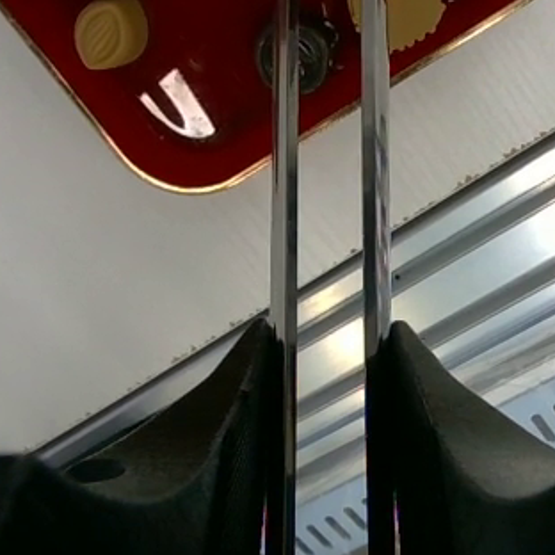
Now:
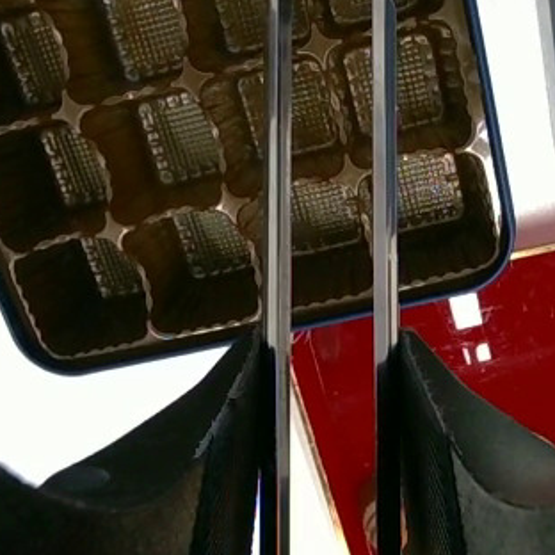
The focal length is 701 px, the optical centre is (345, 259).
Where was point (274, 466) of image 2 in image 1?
on the gripper
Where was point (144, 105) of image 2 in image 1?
out of view
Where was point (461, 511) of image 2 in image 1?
on the gripper
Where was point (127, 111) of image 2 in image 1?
out of view
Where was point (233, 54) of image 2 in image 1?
out of view
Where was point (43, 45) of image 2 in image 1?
out of view
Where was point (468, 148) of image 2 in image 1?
out of view
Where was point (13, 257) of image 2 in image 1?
out of view
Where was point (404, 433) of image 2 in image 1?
on the gripper
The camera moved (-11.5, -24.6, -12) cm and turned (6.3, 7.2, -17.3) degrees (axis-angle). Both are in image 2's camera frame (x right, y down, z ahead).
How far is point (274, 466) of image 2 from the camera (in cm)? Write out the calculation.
In image 1: it moves with the camera, so can't triangulate
Depth ≈ 13.1 cm
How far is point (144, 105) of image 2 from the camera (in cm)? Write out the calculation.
In image 1: out of view, so can't triangulate
Depth ≈ 27.2 cm
